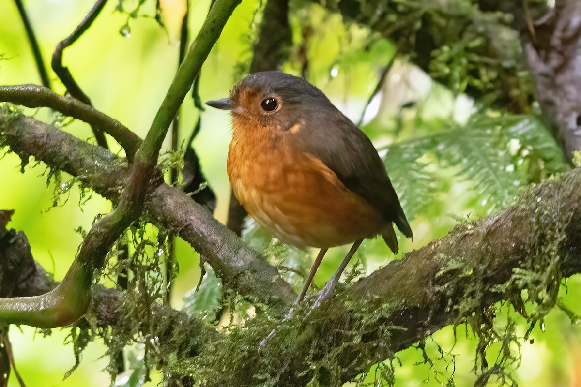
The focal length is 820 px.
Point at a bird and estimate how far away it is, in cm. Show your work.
Position in the image: (307, 170)
Opposite edges: (239, 83), (394, 253)
Size in pixels = √((394 − 239)² + (253 − 83)²) = 230 px
Actual size ≈ 11.7 cm
Distance from the camera = focal length × actual size / size in pixels = 820 × 11.7 / 230 = 41.7 cm
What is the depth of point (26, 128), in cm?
40.3
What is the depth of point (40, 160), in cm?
40.3
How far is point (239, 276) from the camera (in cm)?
40.3
